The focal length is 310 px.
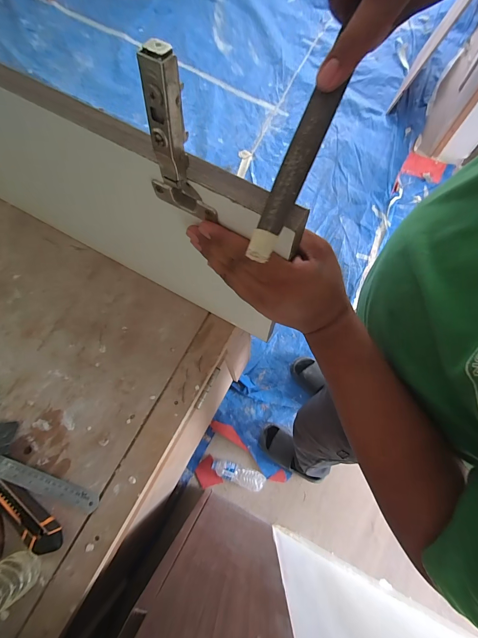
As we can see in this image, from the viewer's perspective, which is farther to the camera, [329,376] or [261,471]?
[261,471]

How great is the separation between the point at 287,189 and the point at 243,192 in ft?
0.13

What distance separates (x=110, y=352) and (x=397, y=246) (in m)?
0.45

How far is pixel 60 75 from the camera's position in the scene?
1722mm

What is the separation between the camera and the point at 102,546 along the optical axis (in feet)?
1.44

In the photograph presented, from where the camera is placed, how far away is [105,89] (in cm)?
166.9

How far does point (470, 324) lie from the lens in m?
0.21

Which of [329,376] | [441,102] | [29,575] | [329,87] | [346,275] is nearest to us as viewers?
[329,87]

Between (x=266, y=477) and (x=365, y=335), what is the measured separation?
38.59 inches

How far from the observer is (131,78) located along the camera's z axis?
1.62 meters

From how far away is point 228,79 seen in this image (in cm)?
174.2

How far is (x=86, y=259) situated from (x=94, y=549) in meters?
0.48

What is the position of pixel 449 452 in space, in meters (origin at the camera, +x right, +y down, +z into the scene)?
(0.194, 0.124, 0.269)

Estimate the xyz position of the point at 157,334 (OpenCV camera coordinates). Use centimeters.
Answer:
(-13.9, 3.2, 53.8)

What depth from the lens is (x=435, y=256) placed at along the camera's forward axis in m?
0.25

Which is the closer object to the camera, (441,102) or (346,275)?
(346,275)

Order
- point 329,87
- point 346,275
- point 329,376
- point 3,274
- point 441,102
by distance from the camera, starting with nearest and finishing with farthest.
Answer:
point 329,87, point 329,376, point 3,274, point 346,275, point 441,102

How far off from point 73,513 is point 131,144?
501 millimetres

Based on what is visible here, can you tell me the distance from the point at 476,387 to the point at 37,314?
624mm

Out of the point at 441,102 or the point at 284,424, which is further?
the point at 441,102

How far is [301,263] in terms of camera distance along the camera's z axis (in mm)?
269

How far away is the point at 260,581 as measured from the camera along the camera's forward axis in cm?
63.5

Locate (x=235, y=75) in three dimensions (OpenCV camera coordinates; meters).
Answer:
(-0.014, -1.252, 1.744)
